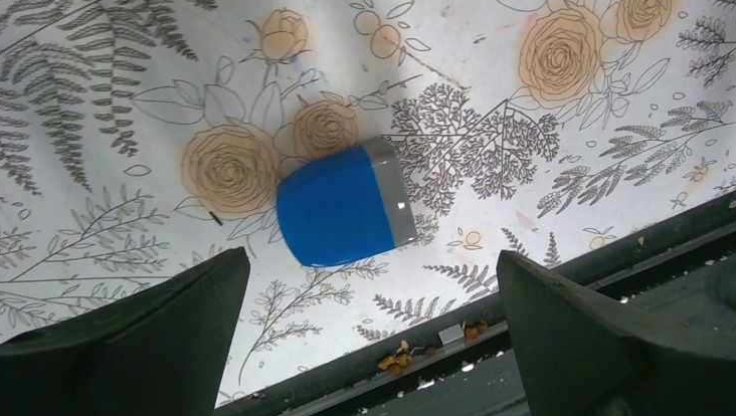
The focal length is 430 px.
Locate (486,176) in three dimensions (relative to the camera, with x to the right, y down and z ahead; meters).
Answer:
(0.055, -0.015, 0.200)

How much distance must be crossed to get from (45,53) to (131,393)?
0.130 meters

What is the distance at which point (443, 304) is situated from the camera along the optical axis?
0.744 feet

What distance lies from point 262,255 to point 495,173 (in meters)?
0.113

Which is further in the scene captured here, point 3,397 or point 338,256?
point 338,256

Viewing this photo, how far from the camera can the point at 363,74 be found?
0.562 feet

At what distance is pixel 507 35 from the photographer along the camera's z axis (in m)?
0.175

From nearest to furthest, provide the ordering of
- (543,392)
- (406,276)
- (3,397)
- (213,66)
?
(3,397) → (543,392) → (213,66) → (406,276)

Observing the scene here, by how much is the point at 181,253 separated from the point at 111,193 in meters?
0.037

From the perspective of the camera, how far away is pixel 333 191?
0.166 meters

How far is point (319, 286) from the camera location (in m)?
0.208

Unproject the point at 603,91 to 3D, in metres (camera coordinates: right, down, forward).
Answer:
(0.108, -0.053, 0.193)

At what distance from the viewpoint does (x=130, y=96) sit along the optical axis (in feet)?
0.523

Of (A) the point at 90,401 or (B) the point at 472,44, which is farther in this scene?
(B) the point at 472,44

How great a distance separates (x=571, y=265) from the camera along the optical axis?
0.821 ft

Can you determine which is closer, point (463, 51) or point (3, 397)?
point (3, 397)

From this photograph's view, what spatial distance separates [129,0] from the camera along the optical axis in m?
0.147

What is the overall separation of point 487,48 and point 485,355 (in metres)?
0.169

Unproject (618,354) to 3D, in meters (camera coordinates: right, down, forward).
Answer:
(0.044, 0.026, 0.074)

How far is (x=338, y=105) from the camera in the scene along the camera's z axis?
0.174 meters

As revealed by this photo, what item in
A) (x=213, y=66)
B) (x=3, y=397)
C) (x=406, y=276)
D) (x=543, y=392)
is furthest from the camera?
(x=406, y=276)

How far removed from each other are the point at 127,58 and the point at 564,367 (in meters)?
0.168

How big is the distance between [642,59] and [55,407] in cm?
23.2
